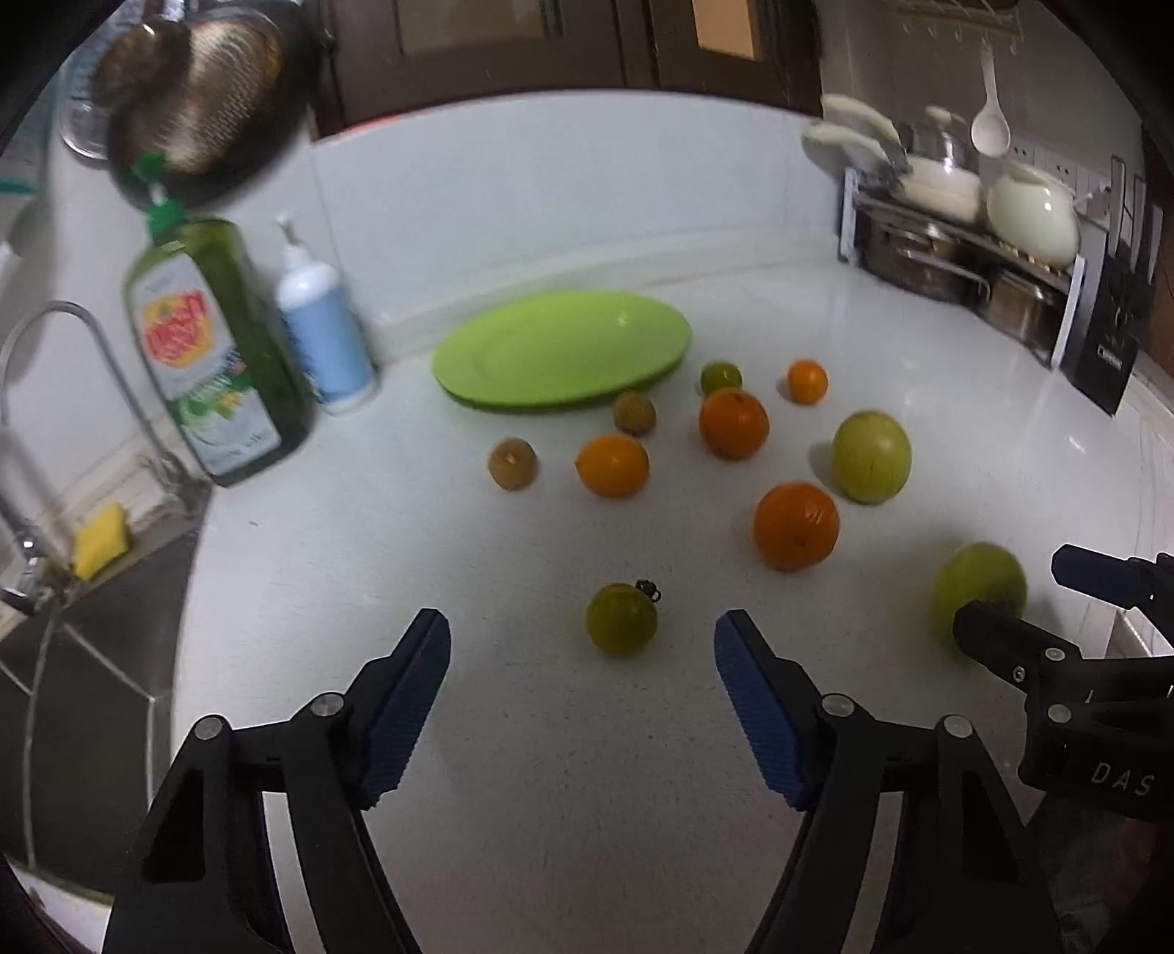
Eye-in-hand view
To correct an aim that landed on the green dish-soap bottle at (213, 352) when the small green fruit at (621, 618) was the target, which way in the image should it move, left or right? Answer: Right
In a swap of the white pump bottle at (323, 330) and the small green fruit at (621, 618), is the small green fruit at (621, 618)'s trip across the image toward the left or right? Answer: Left
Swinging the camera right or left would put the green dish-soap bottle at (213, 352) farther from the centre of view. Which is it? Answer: Right
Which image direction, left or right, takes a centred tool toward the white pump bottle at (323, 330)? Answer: Left
